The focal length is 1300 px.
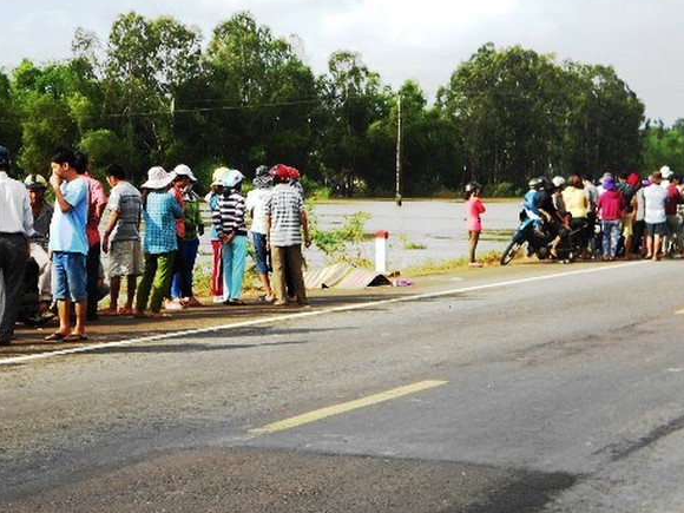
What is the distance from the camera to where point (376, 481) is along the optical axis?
22.0 feet

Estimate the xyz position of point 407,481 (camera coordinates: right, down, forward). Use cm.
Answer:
(34, 116, 671)

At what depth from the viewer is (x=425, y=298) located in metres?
17.8

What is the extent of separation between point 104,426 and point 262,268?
32.6 feet

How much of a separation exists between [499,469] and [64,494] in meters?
2.29

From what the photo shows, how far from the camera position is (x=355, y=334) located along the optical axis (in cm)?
1354

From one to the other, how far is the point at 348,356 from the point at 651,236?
16623 mm

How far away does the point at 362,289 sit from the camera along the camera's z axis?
66.1ft

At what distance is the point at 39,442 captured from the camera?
7.71 metres

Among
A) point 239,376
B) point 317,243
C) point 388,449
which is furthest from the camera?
point 317,243

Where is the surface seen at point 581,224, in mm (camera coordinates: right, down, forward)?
(4904, -651, 26661)

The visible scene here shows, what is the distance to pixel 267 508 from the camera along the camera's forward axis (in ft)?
20.2

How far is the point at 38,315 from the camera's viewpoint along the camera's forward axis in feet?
47.2

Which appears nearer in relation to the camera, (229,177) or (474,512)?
(474,512)

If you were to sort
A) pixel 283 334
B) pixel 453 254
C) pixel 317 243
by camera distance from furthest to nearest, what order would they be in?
pixel 453 254 > pixel 317 243 > pixel 283 334

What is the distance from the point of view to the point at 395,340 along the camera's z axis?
508 inches

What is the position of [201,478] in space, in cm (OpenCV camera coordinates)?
(-73, 115, 676)

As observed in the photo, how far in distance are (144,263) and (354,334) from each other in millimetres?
3516

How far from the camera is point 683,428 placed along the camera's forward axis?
8.20 m

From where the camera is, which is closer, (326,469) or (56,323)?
(326,469)

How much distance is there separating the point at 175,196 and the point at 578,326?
5.21 m

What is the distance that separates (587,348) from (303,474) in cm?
582
